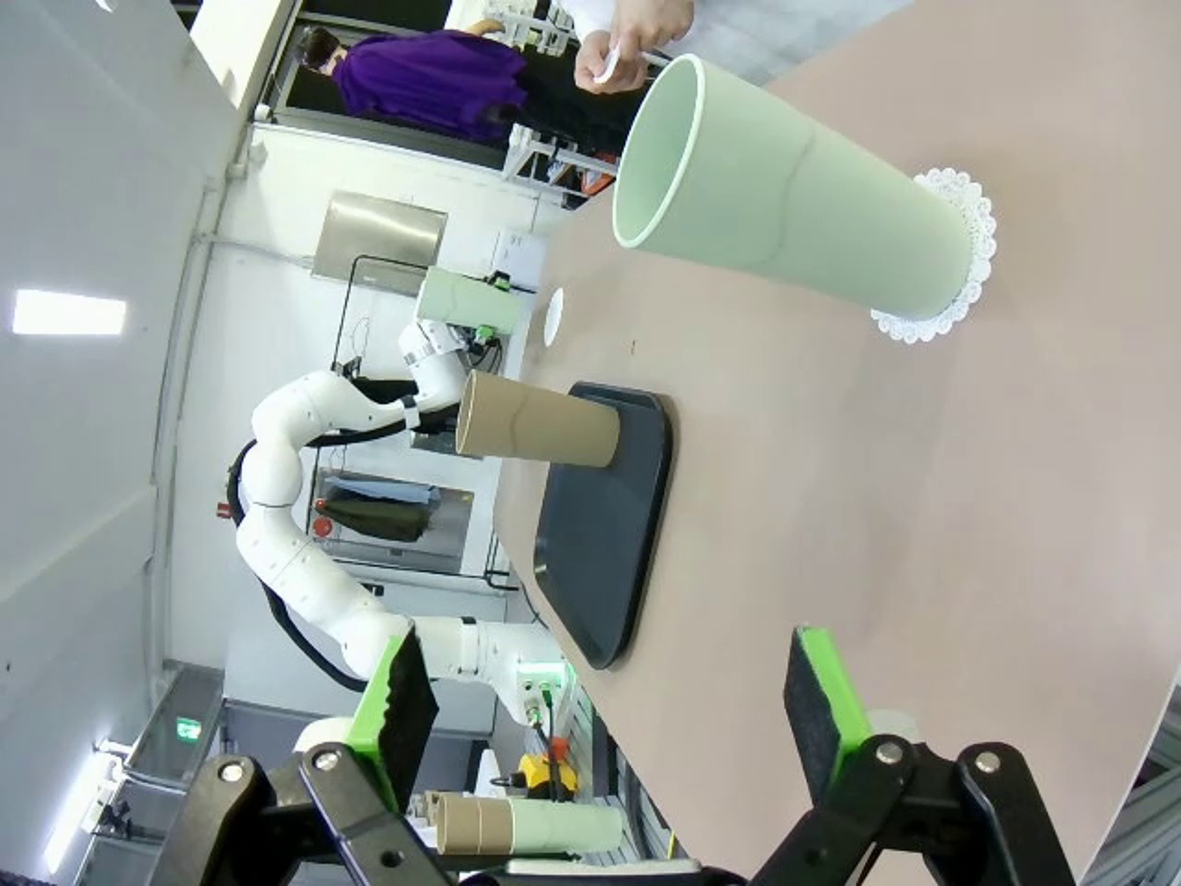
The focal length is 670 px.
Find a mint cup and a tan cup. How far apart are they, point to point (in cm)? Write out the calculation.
Mint cup: pixel (735, 183), depth ≈ 22.9 cm
Tan cup: pixel (510, 419), depth ≈ 64.1 cm
Difference in the image plane ≈ 15.0 cm
Depth difference = 64.1 - 22.9 = 41.2 cm
Straight-line distance = √(difference in the image plane² + depth difference²) = √(15.0² + 41.2²) = 43.8 cm
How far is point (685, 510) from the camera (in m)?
0.529
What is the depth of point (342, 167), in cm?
406.8
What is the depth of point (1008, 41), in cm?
25.0
